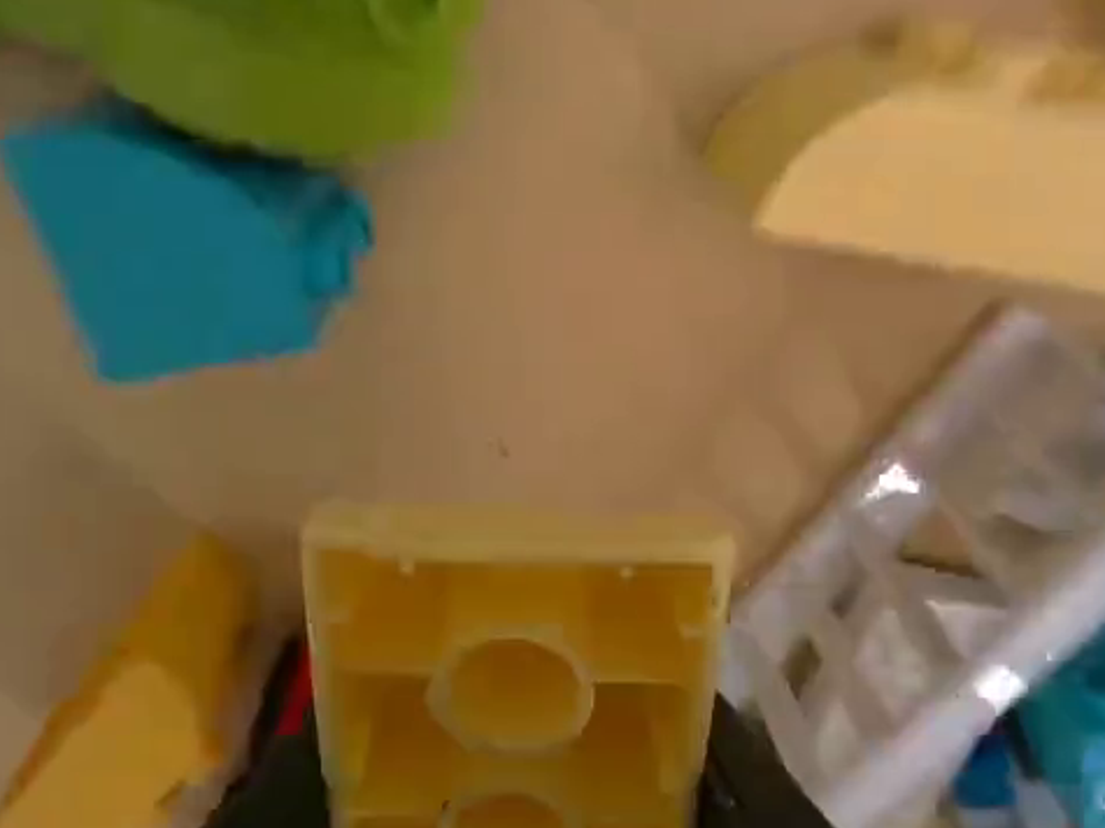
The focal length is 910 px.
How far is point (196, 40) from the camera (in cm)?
8.8
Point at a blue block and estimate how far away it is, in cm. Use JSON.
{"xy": [196, 259], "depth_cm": 9.8}
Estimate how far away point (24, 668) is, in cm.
17.3
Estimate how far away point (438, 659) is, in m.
0.069
